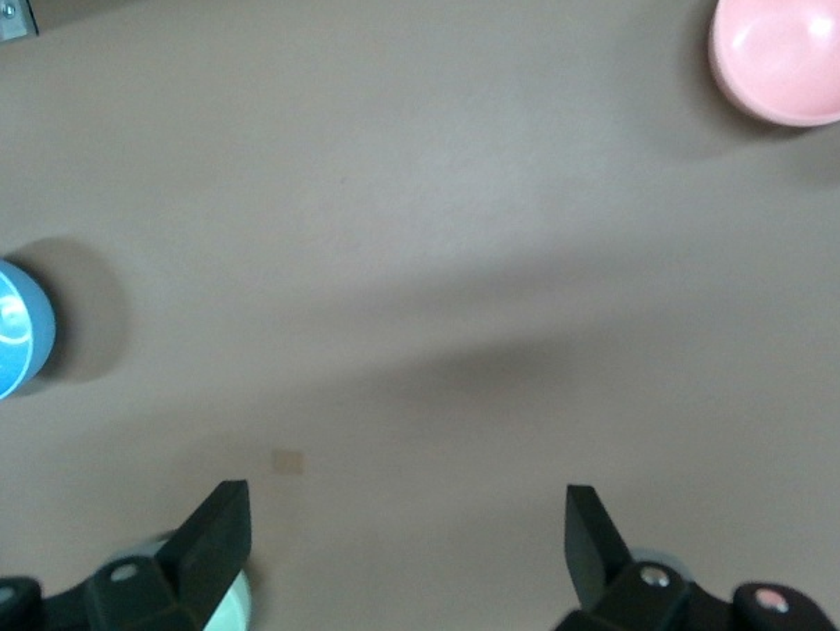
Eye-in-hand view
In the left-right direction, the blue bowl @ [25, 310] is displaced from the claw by 0.339 m to the left.
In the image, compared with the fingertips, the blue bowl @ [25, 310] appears higher.
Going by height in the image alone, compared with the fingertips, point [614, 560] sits lower.
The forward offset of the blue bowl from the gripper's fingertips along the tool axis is 0.288 m.
